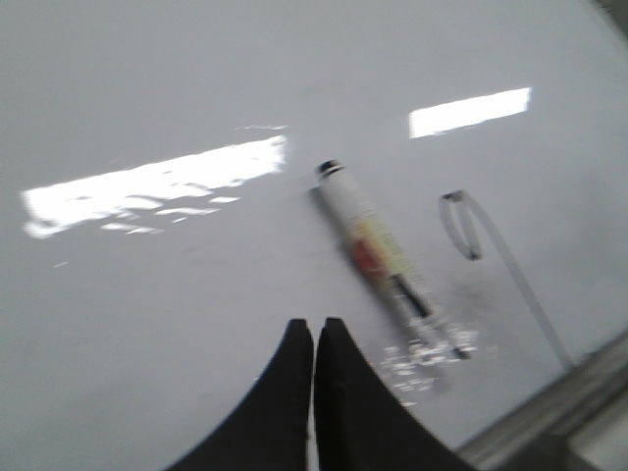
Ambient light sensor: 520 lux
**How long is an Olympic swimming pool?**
An Olympic swimming pool is 50 metres long.

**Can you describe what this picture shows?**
A blurry view of a pale grey surface with a slim white, orange and black object and a thin bent piece lying on it, and dark gripper fingers at the bottom.

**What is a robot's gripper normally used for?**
Grasping and holding things

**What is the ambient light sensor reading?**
The ambient light sensor reads 520 lux.

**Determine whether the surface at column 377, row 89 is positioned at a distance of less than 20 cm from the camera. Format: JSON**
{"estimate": false}

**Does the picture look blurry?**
Yes, it does

